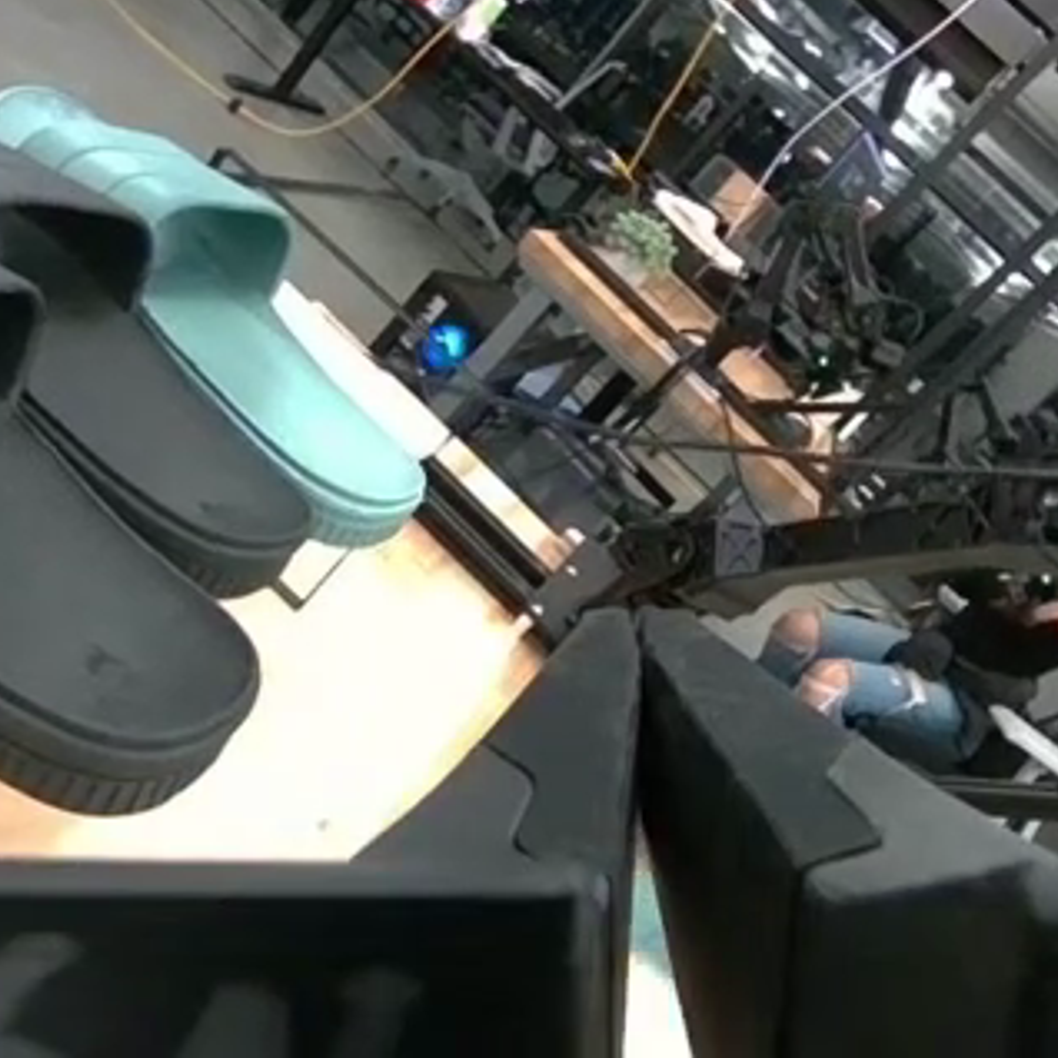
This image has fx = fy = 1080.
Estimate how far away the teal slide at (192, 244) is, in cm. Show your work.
Actual size ≈ 22.3 cm
Opposite edges: (70, 97), (412, 510)
Size in pixels = sqrt((412 - 70)^2 + (510 - 97)^2) = 536 px
Distance = focal length * actual size / size in pixels = 1080 * 22.3 / 536 = 44.9 cm
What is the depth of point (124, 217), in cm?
37.5
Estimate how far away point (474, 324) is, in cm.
290.6
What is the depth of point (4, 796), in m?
0.42
